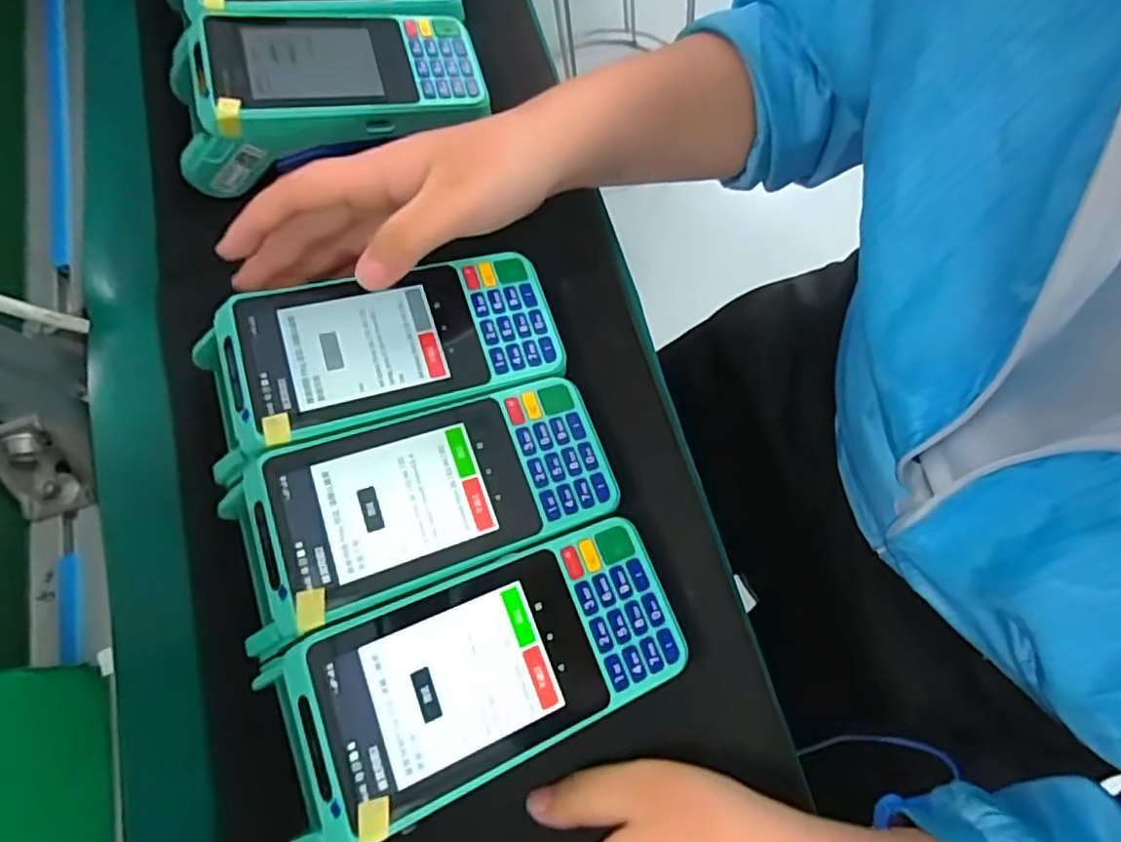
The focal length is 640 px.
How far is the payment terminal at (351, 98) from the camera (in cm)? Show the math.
Opposite edges: (180, 160), (479, 62)
Real size ≈ 17.8 cm
Size in pixels = √((479 - 180)² + (160 - 62)²) = 315 px
Depth = focal length · real size / size in pixels = 640 · 17.8 / 315 = 36.2 cm
